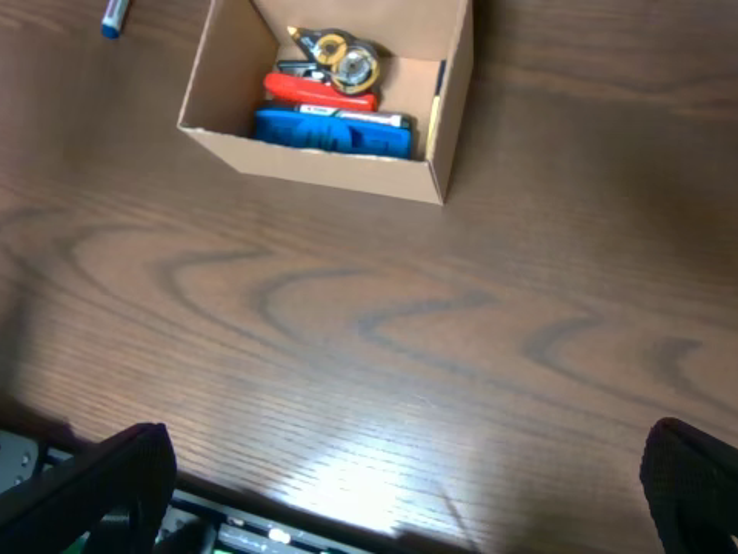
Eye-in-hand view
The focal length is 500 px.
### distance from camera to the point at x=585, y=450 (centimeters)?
36.4 centimeters

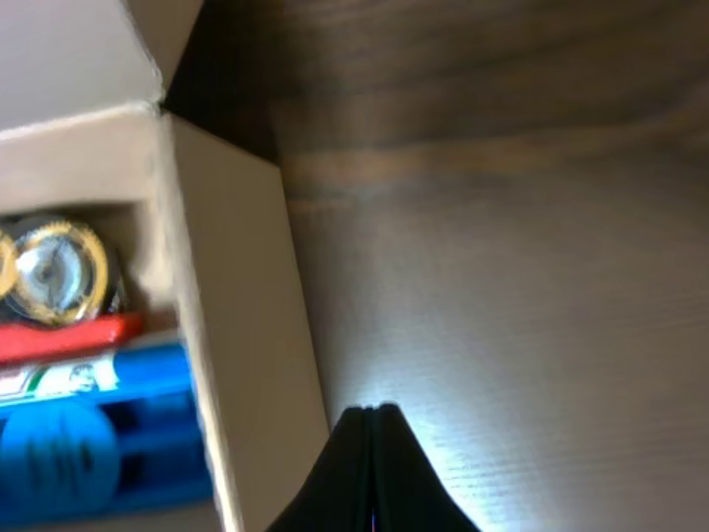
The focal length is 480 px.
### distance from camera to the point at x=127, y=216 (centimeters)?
22.0 centimeters

